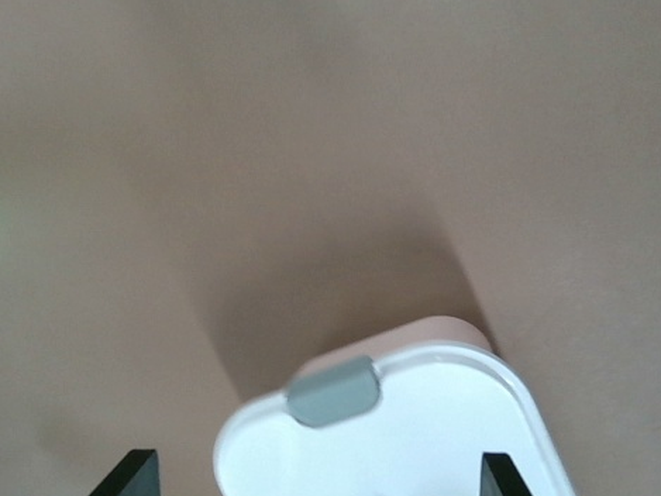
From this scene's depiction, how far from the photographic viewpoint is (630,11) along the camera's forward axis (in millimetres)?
413

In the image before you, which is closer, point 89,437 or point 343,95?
point 343,95

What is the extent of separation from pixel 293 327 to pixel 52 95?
0.31 m

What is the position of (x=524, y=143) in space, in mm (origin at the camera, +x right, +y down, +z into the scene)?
(161, -87, 449)

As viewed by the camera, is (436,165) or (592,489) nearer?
(436,165)

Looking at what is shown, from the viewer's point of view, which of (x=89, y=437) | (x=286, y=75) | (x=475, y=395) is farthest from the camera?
(x=89, y=437)

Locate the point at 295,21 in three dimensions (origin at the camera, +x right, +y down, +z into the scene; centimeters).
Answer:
(-2.9, -18.9, 46.7)

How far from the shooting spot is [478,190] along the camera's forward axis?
18.29 inches

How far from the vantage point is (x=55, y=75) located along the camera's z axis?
1.711 feet

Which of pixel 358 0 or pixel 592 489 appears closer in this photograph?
pixel 358 0

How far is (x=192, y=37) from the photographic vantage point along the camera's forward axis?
19.21 inches

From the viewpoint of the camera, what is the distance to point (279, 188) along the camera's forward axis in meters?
0.50

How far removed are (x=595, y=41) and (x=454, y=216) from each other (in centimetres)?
17.4

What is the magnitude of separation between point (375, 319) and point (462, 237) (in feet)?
0.36

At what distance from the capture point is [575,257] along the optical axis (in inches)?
18.06

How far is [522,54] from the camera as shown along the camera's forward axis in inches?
17.15

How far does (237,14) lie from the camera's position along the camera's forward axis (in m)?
0.48

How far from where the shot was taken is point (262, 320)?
0.53 m

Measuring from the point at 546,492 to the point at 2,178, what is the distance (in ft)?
1.85

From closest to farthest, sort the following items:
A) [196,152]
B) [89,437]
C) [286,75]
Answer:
1. [286,75]
2. [196,152]
3. [89,437]

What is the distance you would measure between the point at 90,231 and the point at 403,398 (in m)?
0.37

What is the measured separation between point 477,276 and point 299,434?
0.21m

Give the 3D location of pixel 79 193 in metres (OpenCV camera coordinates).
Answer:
(-0.244, -0.052, 0.543)
